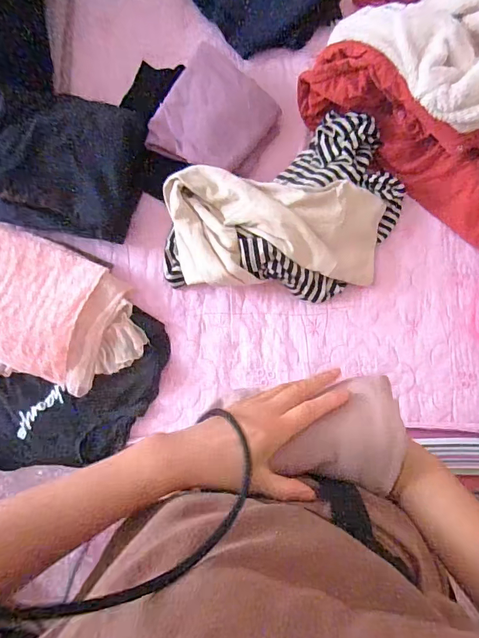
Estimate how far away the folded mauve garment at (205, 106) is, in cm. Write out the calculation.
Opposite edges: (226, 53), (161, 153)
Actual span ≈ 23.8 cm
Span in pixels = sqrt((226 - 161)^2 + (153 - 53)^2) = 119 px
Focal length ≈ 400 px
Distance = focal length * actual span / span in pixels = 400 * 23.8 / 119 = 80.0 cm
